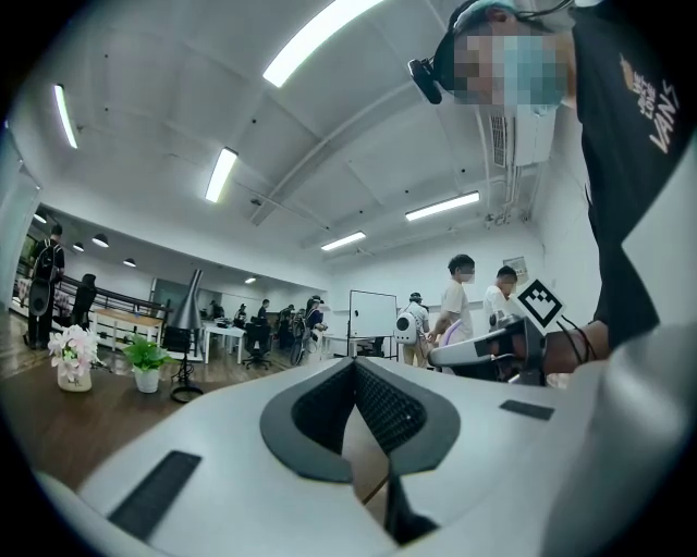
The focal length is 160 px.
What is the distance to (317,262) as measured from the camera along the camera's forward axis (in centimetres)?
521.7

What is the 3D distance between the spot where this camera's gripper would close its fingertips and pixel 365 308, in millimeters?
3091

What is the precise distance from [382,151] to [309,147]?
1.142m

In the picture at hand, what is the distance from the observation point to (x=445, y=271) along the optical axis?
132.64 inches

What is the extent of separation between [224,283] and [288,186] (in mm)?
4067

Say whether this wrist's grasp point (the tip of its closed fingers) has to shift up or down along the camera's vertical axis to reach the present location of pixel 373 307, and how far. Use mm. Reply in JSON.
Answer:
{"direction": "down", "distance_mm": 543}

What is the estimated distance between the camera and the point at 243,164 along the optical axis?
2.325 meters

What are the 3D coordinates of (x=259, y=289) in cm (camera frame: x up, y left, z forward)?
(-44.8, 325.5, 552.7)

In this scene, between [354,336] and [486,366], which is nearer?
[486,366]

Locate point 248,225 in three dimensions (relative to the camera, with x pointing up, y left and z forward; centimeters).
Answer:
(131.1, 253.2, 366.5)

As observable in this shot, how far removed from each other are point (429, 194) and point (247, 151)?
3264mm

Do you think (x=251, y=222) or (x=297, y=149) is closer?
(x=297, y=149)

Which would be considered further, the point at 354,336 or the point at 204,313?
the point at 204,313

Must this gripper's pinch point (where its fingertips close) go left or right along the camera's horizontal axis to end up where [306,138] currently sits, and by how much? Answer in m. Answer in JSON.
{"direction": "left", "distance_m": 0.661}

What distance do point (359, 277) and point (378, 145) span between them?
338.3 centimetres

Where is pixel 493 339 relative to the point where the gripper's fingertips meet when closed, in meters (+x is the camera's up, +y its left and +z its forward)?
(-0.022, -0.166, 0.044)

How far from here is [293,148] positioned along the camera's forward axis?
2.168 meters

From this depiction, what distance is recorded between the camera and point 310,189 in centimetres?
292.4

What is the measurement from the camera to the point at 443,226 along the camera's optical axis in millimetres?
3146

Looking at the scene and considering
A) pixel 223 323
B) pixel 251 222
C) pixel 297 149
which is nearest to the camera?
pixel 297 149

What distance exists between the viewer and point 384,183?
8.785ft

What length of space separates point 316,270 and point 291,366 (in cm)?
287.8

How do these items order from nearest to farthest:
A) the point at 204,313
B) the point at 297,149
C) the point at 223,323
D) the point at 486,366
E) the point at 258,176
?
the point at 486,366, the point at 297,149, the point at 258,176, the point at 223,323, the point at 204,313

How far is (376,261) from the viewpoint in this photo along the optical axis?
4.538m

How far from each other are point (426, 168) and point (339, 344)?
177.02 inches

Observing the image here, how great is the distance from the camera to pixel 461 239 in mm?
3248

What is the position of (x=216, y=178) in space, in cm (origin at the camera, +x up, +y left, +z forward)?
(138.1, 185.8, 171.2)
